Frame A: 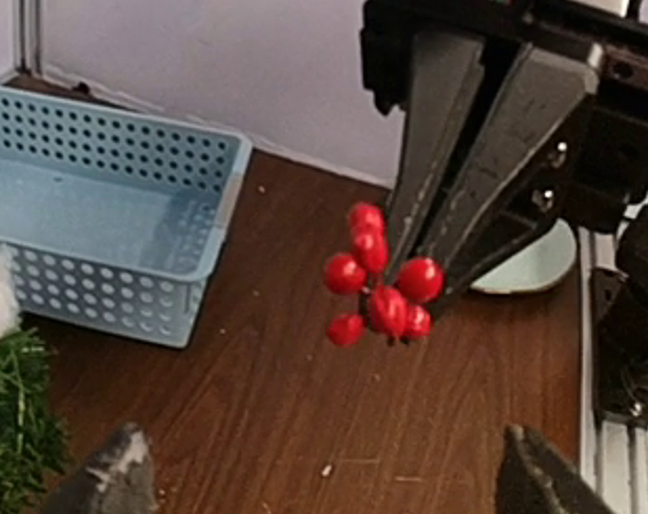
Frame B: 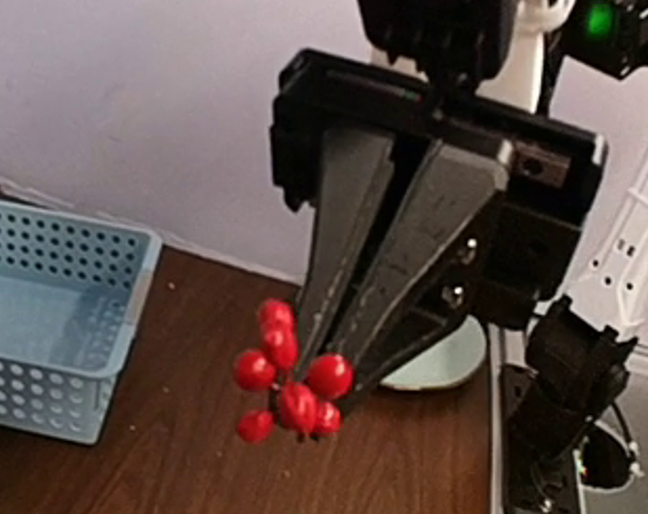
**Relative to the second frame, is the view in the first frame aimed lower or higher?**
Lower

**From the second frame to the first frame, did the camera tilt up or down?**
Down

